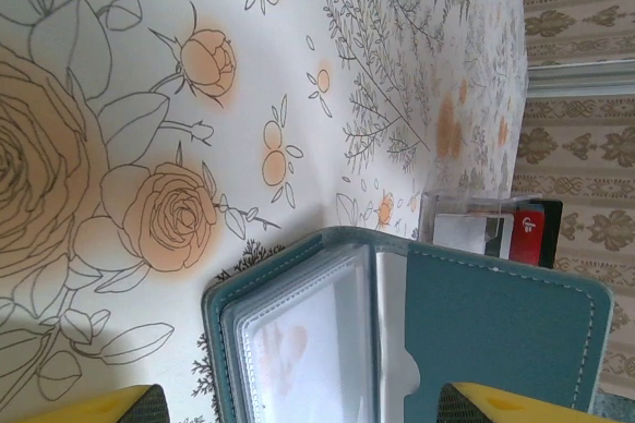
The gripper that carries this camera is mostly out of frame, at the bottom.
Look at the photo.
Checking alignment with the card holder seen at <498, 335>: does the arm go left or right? It's right for the card holder seen at <498, 335>.
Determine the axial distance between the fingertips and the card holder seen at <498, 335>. It's 0.033 meters.
